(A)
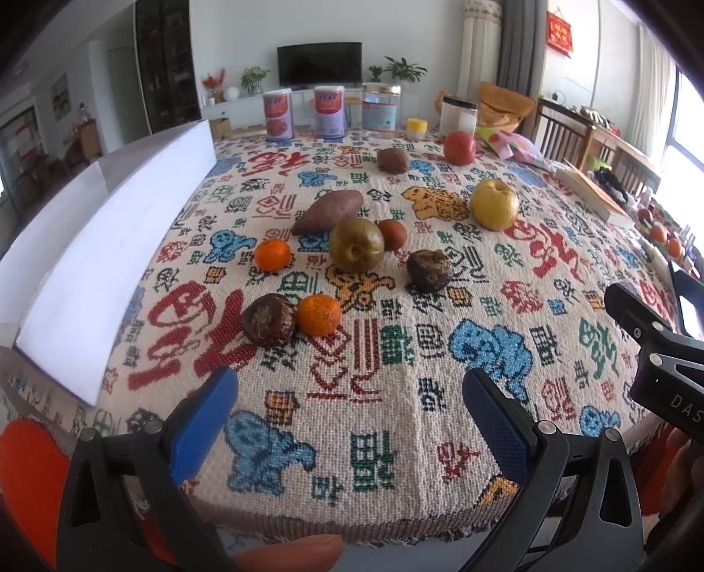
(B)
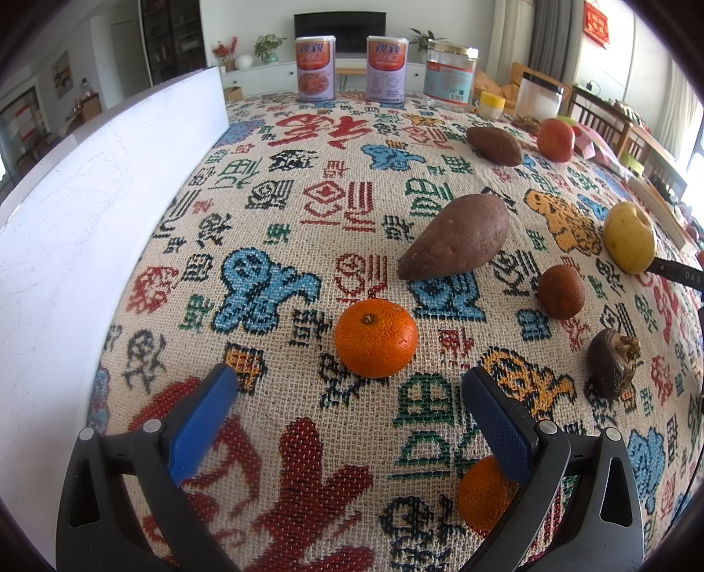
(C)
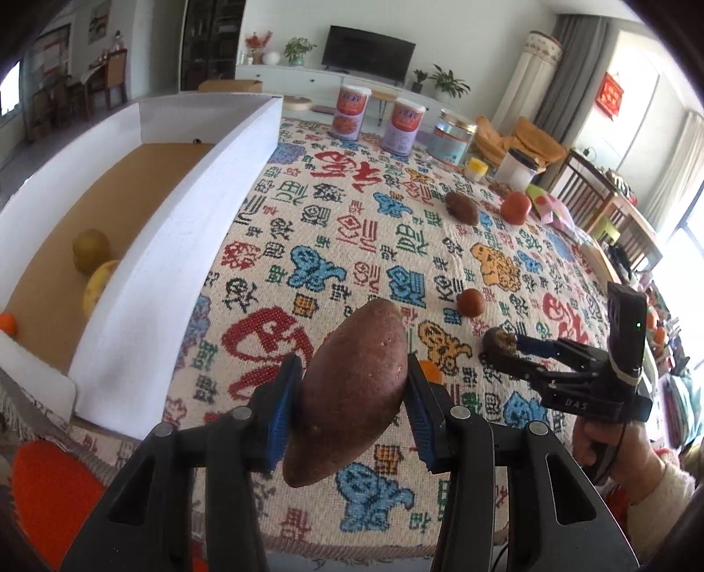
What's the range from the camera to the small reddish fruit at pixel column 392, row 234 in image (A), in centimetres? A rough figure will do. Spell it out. Twenty-five centimetres.
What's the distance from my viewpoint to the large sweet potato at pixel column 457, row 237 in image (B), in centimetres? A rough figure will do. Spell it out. Twelve centimetres.
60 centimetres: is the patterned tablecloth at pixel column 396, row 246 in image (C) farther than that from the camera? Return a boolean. False
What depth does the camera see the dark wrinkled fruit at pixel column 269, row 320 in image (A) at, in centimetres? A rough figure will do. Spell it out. Eighteen centimetres.
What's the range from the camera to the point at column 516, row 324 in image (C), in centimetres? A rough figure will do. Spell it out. Twenty-nine centimetres.
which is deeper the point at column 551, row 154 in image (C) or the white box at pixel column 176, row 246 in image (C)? The point at column 551, row 154 in image (C).
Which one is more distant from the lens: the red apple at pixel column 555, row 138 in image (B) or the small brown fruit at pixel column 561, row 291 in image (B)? The red apple.
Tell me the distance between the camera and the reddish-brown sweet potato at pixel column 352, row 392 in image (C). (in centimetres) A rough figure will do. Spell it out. Nine centimetres.
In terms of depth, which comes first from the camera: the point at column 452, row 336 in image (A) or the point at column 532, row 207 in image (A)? The point at column 452, row 336 in image (A).
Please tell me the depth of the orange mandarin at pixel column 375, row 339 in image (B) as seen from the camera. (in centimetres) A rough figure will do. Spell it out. Ten centimetres.
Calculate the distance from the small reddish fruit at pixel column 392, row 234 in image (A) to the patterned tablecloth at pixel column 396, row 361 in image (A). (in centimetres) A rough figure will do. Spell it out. Twelve centimetres.
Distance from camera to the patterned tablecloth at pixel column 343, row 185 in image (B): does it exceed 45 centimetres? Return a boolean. False
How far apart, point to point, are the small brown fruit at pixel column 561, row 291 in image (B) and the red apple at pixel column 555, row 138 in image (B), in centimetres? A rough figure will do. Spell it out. Thirty centimetres.
